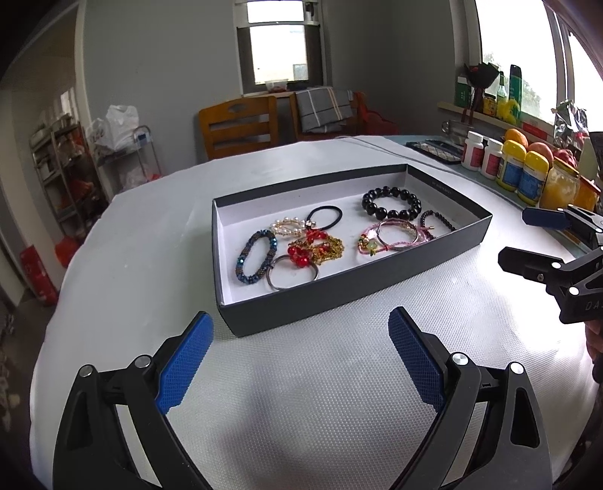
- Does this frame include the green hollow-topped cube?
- no
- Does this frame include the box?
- yes
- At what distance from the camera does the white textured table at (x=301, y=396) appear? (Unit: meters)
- The white textured table at (x=301, y=396) sits about 0.128 m away.
